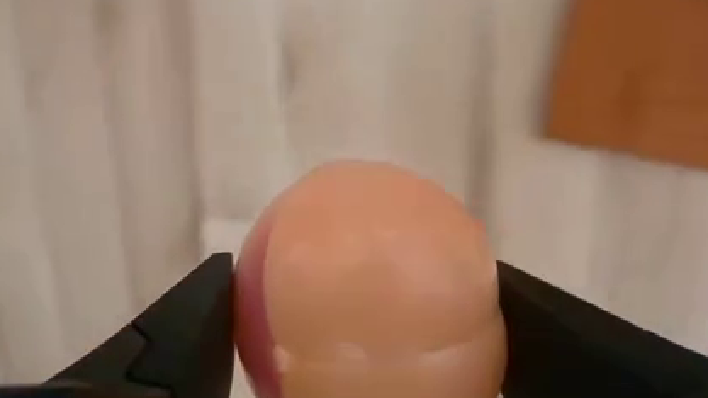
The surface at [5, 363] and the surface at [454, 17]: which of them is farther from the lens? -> The surface at [5, 363] is farther.
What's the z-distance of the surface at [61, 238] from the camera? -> Approximately 28.8 centimeters.
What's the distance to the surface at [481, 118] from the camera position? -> About 25.2 centimeters.
